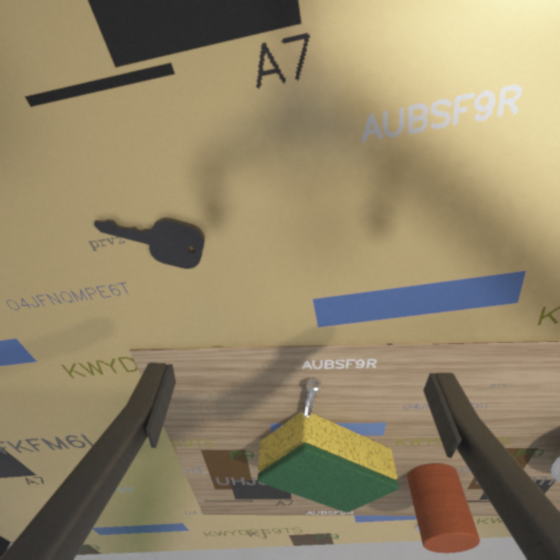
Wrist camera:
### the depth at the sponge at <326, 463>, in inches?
9.6

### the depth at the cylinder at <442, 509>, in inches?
10.9

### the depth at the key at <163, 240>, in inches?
6.9

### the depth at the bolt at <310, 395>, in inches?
9.4

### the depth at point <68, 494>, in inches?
4.1

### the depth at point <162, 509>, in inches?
14.7

